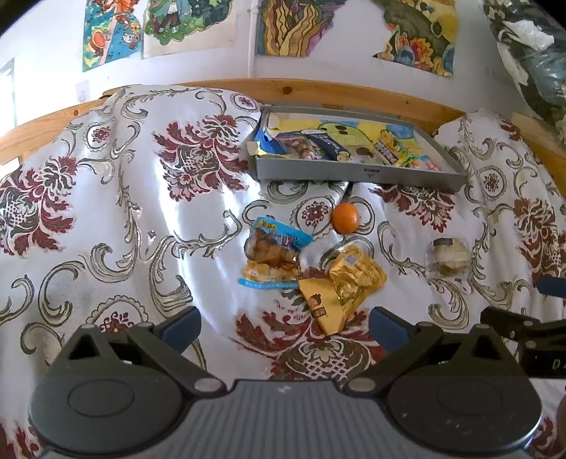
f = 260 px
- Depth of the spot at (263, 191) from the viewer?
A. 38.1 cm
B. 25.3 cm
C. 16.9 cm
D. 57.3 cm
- A
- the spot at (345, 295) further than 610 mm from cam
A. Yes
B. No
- B
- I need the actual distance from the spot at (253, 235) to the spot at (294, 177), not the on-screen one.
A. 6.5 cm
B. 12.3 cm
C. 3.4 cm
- B
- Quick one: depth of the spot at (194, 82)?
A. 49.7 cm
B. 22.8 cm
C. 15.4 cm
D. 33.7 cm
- A
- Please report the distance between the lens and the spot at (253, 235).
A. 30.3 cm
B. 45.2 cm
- A
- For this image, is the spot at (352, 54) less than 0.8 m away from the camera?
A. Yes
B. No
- A
